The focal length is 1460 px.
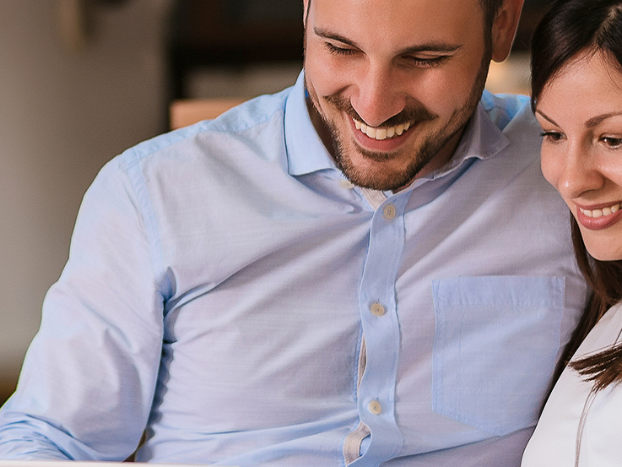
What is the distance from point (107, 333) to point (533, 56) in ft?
1.92

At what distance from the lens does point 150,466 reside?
1.08 m

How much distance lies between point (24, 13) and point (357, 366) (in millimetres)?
5290

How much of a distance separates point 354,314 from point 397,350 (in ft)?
0.22

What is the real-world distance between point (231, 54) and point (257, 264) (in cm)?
553

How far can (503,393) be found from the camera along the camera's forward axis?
1.66m

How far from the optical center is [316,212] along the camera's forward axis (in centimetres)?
173

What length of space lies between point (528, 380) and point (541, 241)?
0.17m

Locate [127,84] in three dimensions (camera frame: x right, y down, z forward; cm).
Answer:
(-94, -76, 742)

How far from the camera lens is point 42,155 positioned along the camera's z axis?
6.80 m

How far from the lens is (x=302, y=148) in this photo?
1757 mm

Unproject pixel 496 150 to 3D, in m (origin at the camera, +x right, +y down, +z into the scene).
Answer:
(0.22, -0.10, 1.79)

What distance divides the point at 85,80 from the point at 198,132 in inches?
212

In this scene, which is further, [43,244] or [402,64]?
[43,244]

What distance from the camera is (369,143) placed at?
1.68 meters

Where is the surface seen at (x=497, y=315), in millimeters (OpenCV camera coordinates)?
(212, 94, 1683)

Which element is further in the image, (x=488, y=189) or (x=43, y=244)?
(x=43, y=244)

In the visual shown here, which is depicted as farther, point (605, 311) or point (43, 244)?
point (43, 244)

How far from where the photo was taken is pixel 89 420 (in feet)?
5.53

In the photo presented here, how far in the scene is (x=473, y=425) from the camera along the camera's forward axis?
1.65 meters

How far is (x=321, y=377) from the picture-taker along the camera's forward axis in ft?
5.51
